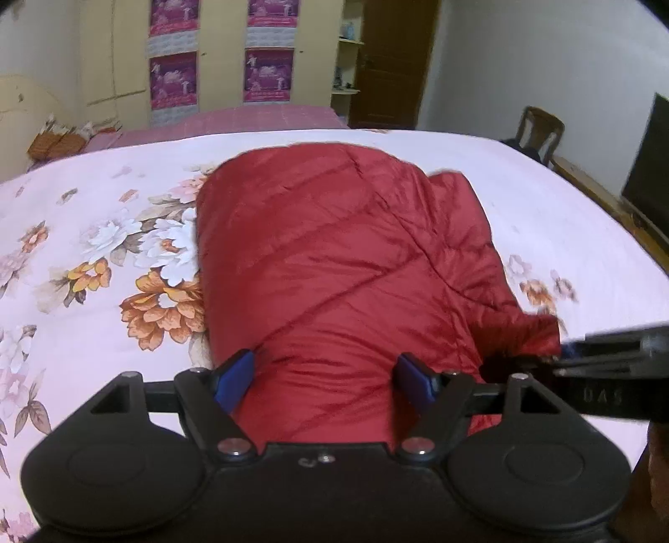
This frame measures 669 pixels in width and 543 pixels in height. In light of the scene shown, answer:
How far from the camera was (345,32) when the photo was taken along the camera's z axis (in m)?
2.106

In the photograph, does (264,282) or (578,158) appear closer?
(264,282)

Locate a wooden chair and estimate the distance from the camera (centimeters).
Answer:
(540, 130), 169.1 centimeters

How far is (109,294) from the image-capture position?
0.787 ft

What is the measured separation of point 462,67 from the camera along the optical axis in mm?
2279

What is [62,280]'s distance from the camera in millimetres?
242

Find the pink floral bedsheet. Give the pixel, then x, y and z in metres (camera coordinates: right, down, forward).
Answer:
(84, 234), at (-0.311, -0.061, 0.303)

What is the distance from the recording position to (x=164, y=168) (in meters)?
0.452

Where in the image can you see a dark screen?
(648,176)

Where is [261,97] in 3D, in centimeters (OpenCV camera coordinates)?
(-52.5, -144.2, 207.8)

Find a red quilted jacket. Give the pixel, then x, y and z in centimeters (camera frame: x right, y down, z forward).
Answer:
(335, 259), at (0.4, -1.3, 17.2)

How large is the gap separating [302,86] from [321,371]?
2552 millimetres

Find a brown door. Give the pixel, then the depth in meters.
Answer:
(393, 63), 2.492 meters

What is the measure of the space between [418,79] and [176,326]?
3456mm

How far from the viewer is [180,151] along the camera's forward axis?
1.670 ft

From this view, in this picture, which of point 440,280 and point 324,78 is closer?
point 440,280

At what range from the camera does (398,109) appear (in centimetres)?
288.6

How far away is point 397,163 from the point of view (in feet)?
0.730

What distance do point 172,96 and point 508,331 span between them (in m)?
2.541

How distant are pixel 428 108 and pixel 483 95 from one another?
86.0 cm

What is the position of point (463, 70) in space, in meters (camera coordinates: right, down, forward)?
(1.305, -2.057, 2.286)

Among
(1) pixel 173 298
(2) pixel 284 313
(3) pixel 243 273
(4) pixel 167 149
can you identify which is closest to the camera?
(2) pixel 284 313
